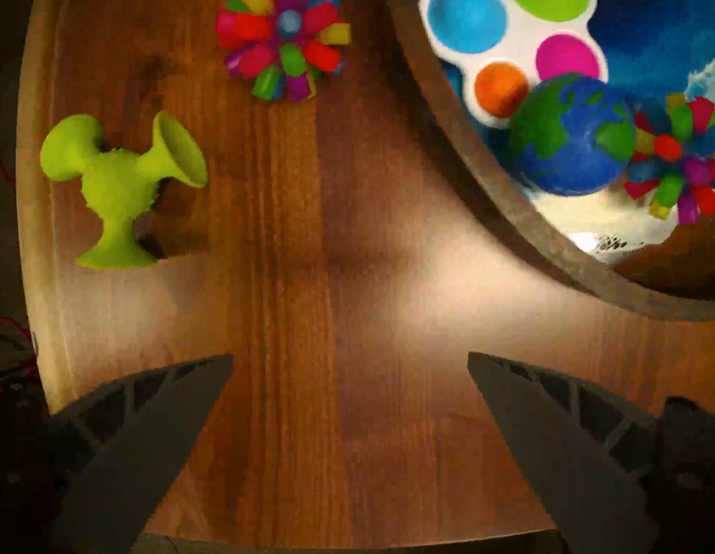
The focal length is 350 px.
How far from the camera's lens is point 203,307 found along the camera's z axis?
0.799 feet

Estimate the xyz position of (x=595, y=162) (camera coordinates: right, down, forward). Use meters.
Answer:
(0.112, -0.053, 0.150)

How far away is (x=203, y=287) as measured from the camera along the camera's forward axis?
24.1 centimetres

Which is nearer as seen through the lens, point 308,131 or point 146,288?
point 308,131

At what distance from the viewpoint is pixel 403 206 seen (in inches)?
8.94

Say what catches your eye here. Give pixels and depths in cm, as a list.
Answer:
- bubble-pop toy (514,13): 18.6 cm

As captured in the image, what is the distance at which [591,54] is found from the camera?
0.19 meters

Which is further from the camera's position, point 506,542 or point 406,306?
point 506,542

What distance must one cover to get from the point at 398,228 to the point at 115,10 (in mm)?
274

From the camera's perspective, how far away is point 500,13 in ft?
0.60

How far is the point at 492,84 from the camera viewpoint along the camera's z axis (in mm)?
194

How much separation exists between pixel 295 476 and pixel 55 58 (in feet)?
1.27

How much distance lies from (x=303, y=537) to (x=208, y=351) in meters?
0.18

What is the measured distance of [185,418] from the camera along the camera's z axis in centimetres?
8.7

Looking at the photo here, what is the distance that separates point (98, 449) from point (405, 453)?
23.3cm

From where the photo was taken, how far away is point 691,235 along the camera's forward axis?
20.6 cm

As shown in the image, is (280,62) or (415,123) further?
(415,123)

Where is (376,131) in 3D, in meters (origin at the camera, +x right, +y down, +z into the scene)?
(0.012, -0.095, 0.221)
